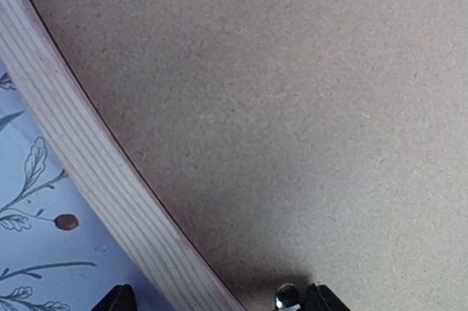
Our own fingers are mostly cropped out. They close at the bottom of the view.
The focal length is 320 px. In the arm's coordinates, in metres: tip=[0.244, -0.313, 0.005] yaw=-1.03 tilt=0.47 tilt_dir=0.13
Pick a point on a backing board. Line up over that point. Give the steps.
Backing board: at (297, 91)
Going straight down, the gripper lands at: (220, 302)
Offset right in the image ≈ 0.025 m
Offset up in the image ≈ 0.068 m
Image right, in the arm's axes = (cos(yaw), sin(yaw)) = (cos(-1.03), sin(-1.03)) = (0.515, -0.857)
Image up, in the arm's axes = (-sin(yaw), cos(yaw)) = (0.857, 0.515)
Move = offset right × image right + offset up × image up = 0.025 × (0.515, -0.857) + 0.068 × (0.857, 0.515) = (0.071, 0.014) m
Goal = tip + move = (0.244, -0.313) + (0.071, 0.014) = (0.315, -0.299) m
Distance to move = √(0.071² + 0.014²) = 0.072 m
Lined up before moving (within 0.02 m)? 0.072 ≥ 0.02, so no
